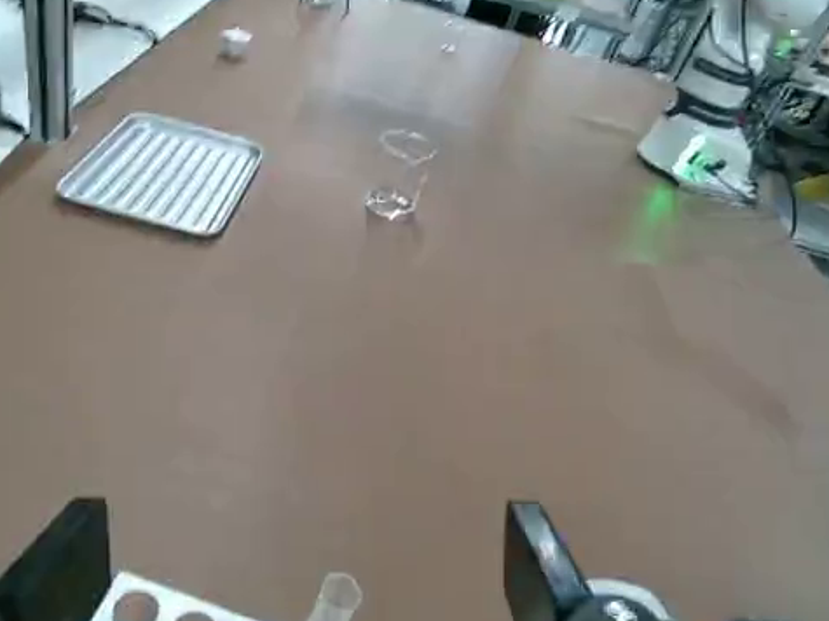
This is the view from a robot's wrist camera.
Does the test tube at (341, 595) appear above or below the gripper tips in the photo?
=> Below.
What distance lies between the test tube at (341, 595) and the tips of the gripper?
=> Approximately 16.9cm.
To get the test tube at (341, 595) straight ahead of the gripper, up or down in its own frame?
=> Down.
